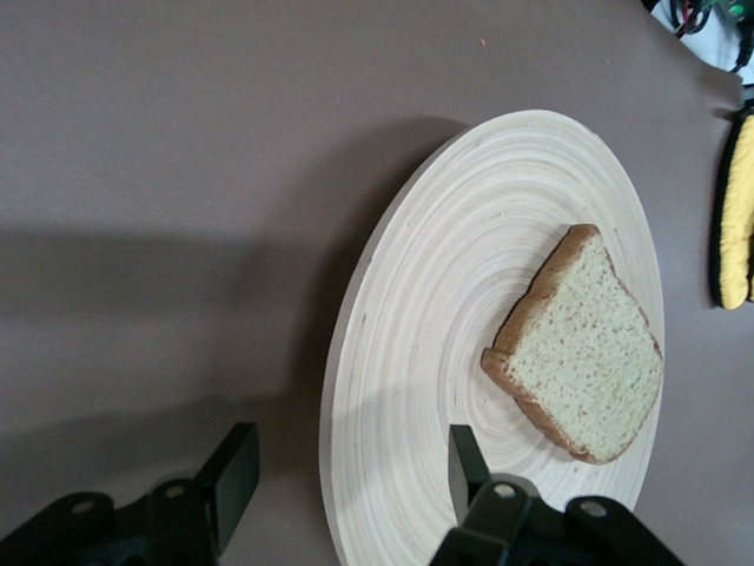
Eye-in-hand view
(1) Where in 3D space is the bread, relative to the camera? Use the camera axes x right, y down, z forward and give the answer in cm.
Solution: (13.3, 4.0, 29.6)
